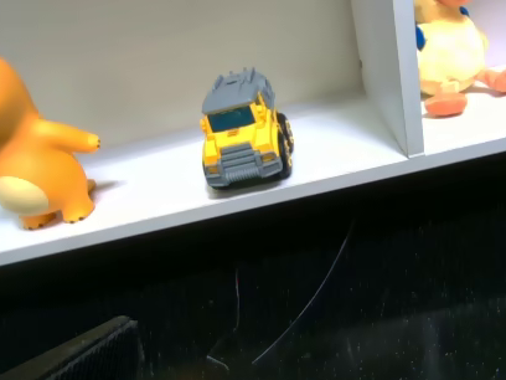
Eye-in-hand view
<question>What's the yellow toy truck's width, in m?</question>
<answer>Around 0.067 m.</answer>
